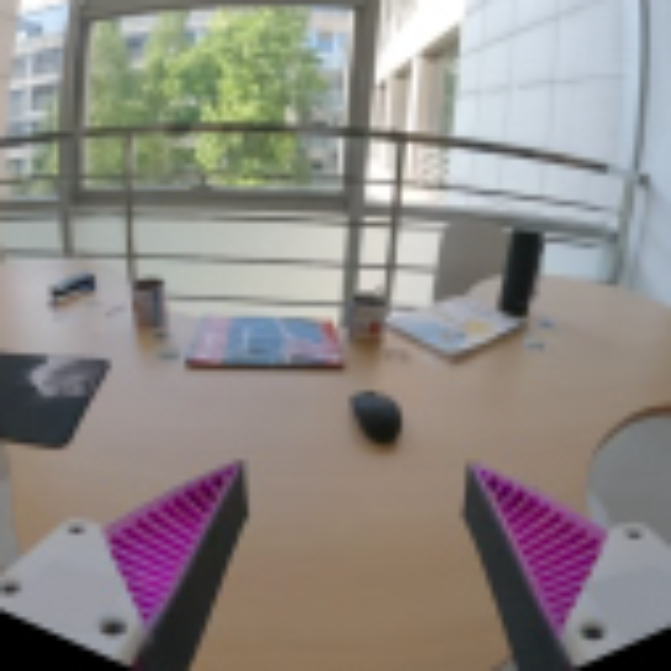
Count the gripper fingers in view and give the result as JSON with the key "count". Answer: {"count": 2}
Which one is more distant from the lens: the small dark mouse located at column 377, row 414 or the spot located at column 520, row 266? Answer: the spot located at column 520, row 266
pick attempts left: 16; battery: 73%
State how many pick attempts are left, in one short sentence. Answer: There are 16 pick attempts left.
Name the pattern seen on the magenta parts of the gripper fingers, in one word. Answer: Stripes
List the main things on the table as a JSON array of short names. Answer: ["computer mouse", "mouse mat", "book", "open book or magazine", "cup", "cup", "black cylinder", "stapler-like object"]
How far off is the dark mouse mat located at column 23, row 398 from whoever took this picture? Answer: 610 millimeters
